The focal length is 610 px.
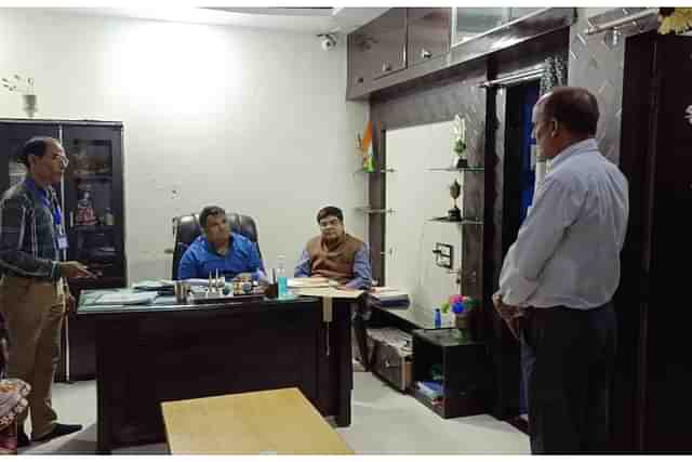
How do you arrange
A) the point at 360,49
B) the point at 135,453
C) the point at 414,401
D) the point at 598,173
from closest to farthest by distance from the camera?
the point at 598,173, the point at 135,453, the point at 414,401, the point at 360,49

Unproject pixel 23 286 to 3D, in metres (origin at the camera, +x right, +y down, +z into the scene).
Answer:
(-1.58, 0.27, 2.97)

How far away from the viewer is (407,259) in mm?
4438

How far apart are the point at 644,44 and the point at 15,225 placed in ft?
9.36

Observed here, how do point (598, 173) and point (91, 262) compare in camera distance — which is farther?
point (91, 262)

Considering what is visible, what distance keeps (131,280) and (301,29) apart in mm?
2348

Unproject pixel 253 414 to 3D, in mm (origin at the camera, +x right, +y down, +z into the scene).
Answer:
(-343, 682, 2250)

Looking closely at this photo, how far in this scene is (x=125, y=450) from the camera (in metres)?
2.94

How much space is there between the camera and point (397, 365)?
3.83m

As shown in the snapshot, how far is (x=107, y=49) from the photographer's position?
14.4ft

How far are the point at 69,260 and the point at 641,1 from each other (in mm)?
3651

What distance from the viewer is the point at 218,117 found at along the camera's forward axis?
4.69m

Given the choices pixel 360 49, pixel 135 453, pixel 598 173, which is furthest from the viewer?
pixel 360 49

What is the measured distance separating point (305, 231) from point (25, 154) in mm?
2371

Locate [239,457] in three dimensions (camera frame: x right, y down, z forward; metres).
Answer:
(-0.33, 0.70, 1.88)

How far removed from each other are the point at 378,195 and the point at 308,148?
689mm

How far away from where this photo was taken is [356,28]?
478 centimetres

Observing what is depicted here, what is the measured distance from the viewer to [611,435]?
2340 millimetres

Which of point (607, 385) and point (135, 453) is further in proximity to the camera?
point (135, 453)

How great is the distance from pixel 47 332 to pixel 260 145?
7.45 feet

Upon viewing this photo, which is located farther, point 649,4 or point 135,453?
point 135,453

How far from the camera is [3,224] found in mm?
2912

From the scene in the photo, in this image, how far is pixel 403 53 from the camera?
403 centimetres
